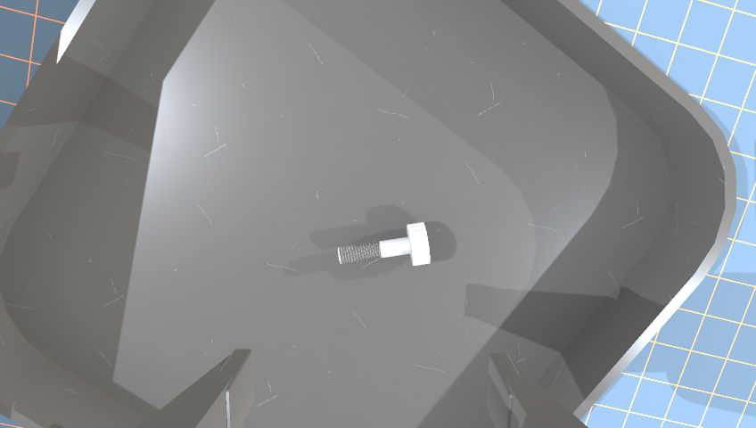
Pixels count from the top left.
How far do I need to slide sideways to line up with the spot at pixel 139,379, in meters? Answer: 0.12 meters to the left
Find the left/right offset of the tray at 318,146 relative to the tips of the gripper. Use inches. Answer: 1 inch to the left
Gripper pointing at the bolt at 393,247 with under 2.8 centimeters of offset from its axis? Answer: yes
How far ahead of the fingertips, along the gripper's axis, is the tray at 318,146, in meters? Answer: 0.10 meters
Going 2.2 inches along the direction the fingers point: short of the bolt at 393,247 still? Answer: yes
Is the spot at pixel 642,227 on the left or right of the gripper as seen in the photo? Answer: right
